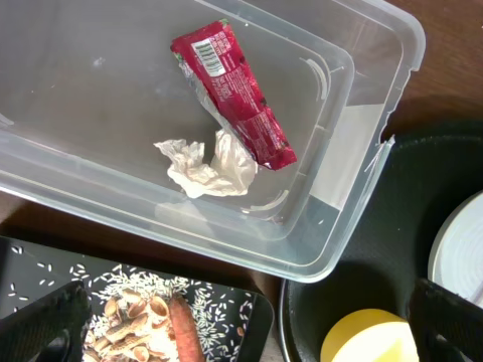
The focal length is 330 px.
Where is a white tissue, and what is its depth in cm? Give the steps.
Position in the image: (222, 179)
Edges: (168, 174), (252, 158)
Apparent span = sqrt((252 - 168)**2 + (174 - 158)**2) = 86 px
Real span ~ 7.3 cm
Distance from the camera = focal length * real span / apparent span = 330 * 7.3 / 86 = 28.0 cm
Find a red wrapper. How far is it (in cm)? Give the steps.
Position in the image: (206, 50)
Edges: (197, 31), (265, 166)
Apparent span = sqrt((265 - 197)**2 + (166 - 31)**2) = 151 px
Real span ~ 12.6 cm
Distance from the camera = focal length * real span / apparent span = 330 * 12.6 / 151 = 27.5 cm
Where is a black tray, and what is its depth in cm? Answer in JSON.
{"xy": [448, 162], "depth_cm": 33.4}
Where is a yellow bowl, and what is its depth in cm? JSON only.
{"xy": [369, 337], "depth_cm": 30.3}
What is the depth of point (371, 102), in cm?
23.9
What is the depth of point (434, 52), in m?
0.32
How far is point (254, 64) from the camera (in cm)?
29.4
